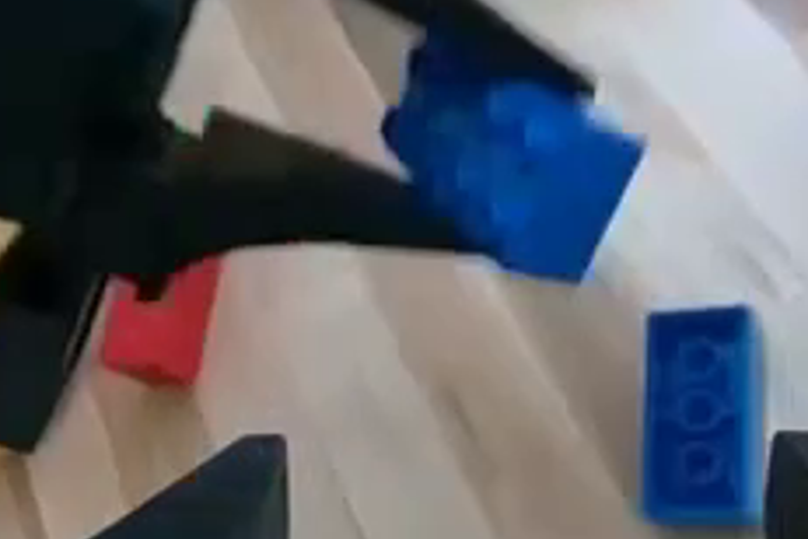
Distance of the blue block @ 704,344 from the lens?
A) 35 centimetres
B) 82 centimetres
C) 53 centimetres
A

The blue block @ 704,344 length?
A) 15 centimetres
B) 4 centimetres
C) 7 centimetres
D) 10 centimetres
C

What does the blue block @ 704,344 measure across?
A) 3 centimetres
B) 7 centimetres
A

